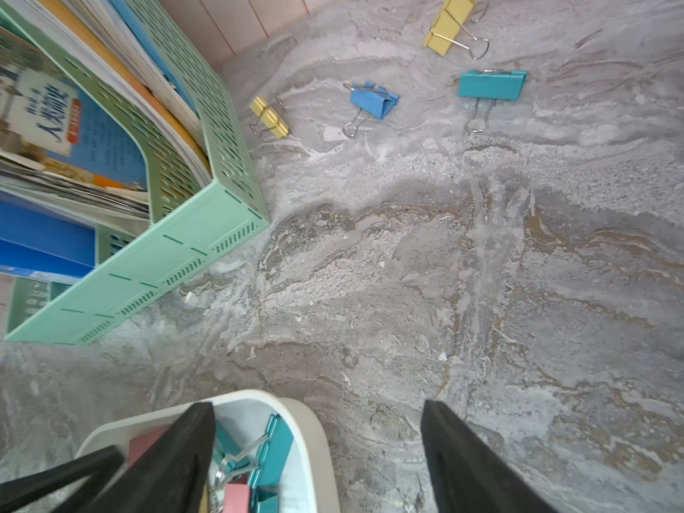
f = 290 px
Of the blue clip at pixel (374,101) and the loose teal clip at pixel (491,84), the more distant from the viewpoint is the blue clip.
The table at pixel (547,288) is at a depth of 8.7 inches.
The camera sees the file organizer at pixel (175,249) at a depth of 11.7 inches.
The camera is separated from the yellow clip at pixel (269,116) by 13.1 inches.
